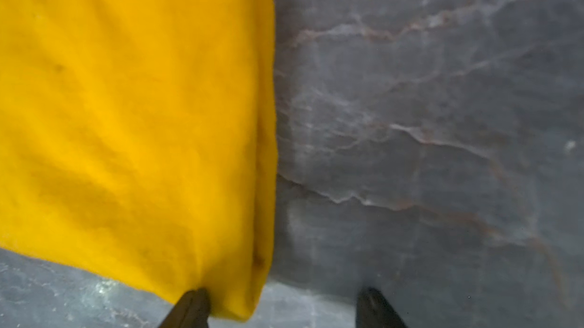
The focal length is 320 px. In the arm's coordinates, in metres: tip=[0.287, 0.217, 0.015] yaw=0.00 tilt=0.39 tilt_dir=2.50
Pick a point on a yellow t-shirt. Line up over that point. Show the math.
Yellow t-shirt: pixel (55, 29)
Where the gripper would land: (292, 286)
Offset right in the image ~ -0.066 m
Offset up in the image ~ 0.075 m
Image right, in the arm's axes = (cos(yaw), sin(yaw)) = (cos(0.00), sin(0.00)) = (1.000, 0.000)
Image up, in the arm's axes = (-sin(yaw), cos(yaw)) = (0.000, 1.000)
Move = offset right * image right + offset up * image up = -0.066 * (1.000, 0.000) + 0.075 * (0.000, 1.000) = (-0.066, 0.075) m
Goal = tip + move = (0.287, 0.217) + (-0.066, 0.075) = (0.221, 0.292) m
Distance to move = sqrt((-0.066)**2 + 0.075**2) = 0.100 m
Lined up to begin with (within 0.02 m)? 0.100 >= 0.02, so no
